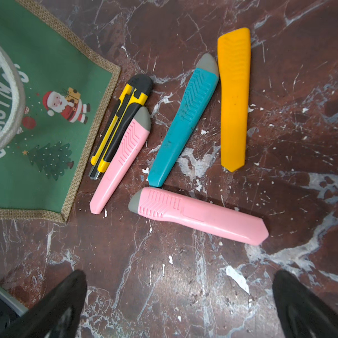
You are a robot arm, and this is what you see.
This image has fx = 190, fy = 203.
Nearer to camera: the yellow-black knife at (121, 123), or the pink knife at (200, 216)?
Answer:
the pink knife
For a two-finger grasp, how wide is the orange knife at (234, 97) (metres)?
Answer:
0.028 m
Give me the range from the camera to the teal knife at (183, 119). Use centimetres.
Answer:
22.0 cm
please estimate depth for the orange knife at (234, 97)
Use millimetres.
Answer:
195 mm
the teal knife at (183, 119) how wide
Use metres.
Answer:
0.027 m
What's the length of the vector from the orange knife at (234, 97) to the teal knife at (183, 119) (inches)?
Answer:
2.3 in
